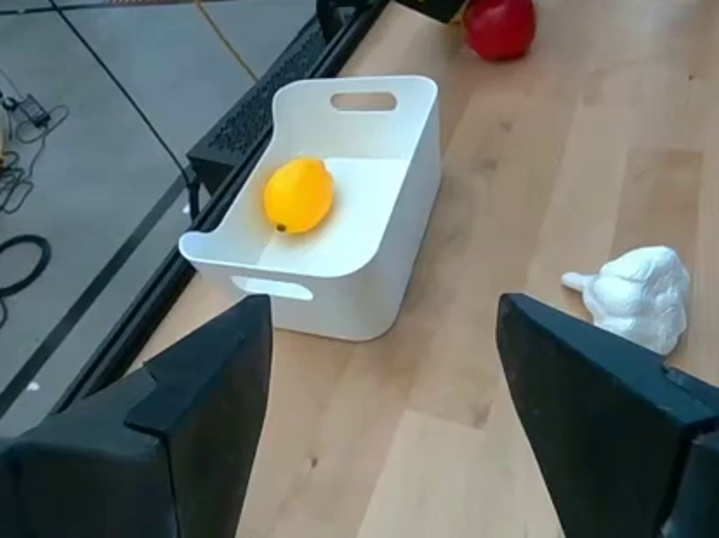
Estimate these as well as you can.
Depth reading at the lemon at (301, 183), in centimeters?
approximately 43.3 centimeters

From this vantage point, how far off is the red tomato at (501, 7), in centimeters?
approximately 52.2 centimeters

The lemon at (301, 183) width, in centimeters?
approximately 5.3 centimeters

